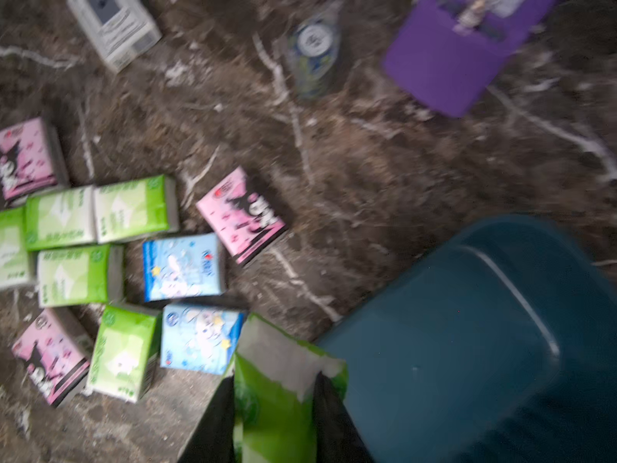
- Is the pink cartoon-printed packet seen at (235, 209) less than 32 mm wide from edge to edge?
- nope
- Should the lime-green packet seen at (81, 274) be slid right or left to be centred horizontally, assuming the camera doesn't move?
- right
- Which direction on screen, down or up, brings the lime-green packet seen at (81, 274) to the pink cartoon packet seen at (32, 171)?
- up
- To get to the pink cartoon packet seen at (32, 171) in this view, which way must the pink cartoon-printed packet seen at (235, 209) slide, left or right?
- left
